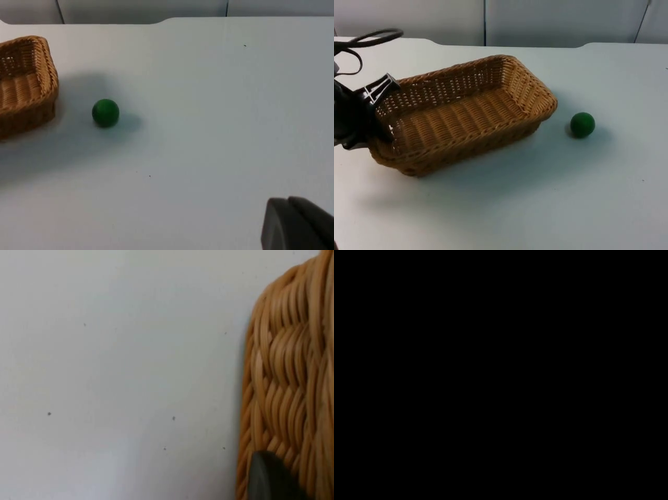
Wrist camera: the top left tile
(1) Which has the larger distance to the camera, the ball seen at (105, 113) or the spot at (85, 204)?
Solution: ball seen at (105, 113)
(2) From the camera, how far is the spot at (122, 228)? Use centimetres.
Solution: 41.1
(3) How far from the camera would you say the spot at (81, 28) is? Use centimetres.
Solution: 73.8
(4) From the camera's point of view, is the spot at (116, 104) more than 29 centimeters away? True or false?
Solution: true
